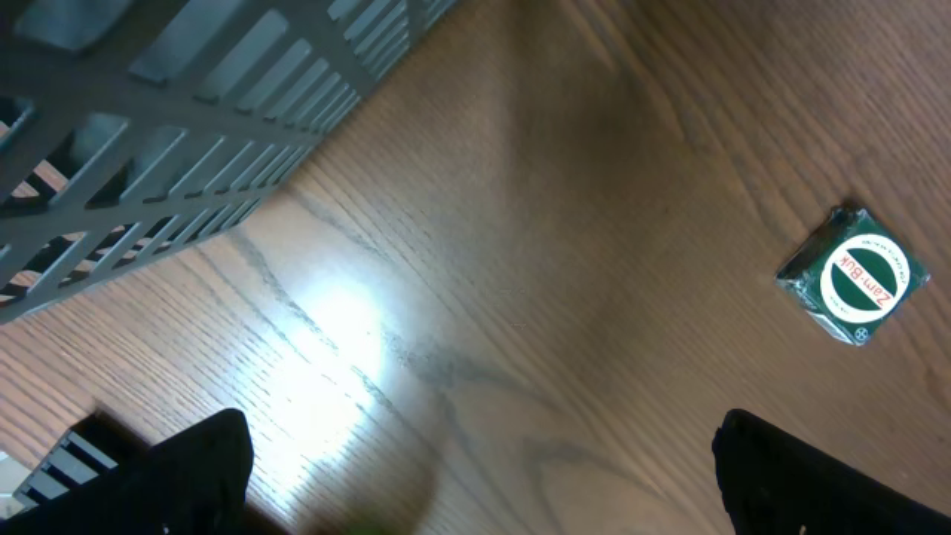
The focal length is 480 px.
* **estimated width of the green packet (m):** 0.067
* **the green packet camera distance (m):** 0.301
